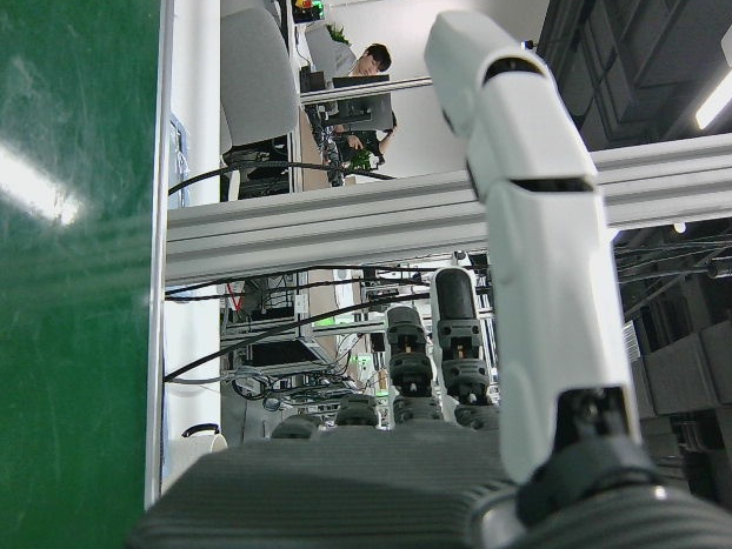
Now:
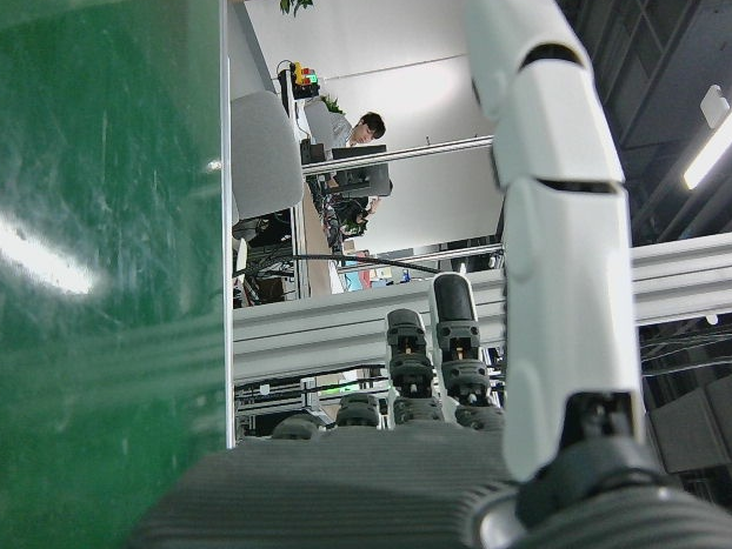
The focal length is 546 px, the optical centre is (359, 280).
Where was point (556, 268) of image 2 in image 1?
moved
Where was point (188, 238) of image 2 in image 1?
[103, 95]
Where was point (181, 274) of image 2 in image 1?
[90, 129]
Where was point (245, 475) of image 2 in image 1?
on the gripper
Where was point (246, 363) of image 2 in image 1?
[202, 261]
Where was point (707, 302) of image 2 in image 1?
[676, 207]
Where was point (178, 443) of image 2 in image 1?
[77, 294]
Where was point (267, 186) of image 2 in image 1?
[261, 111]
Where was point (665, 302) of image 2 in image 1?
[632, 207]
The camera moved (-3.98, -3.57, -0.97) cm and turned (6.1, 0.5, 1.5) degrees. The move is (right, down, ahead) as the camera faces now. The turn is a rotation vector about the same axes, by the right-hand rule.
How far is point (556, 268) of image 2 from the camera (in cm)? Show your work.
In image 1: it moved, so can't triangulate
Depth ≈ 7.2 cm
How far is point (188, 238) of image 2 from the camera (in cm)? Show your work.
In image 1: (103, 95)
Lens distortion: small
Without the rotation = (103, 95) rotated by (-6.1, -0.5, -1.5) degrees = (101, 164)
Parallax in x = 101 - 188 = -87 px
Pixels from centre = 101 - 359 = -258 px
Depth = (focal length × move right - pixels from centre × move ahead) / parallax = (546 × (-3.98) - (-258) × (-0.97)) / (-87) = (-2173.08 - 250.26) / (-87) = -2423.34 / (-87) = 27.9 cm
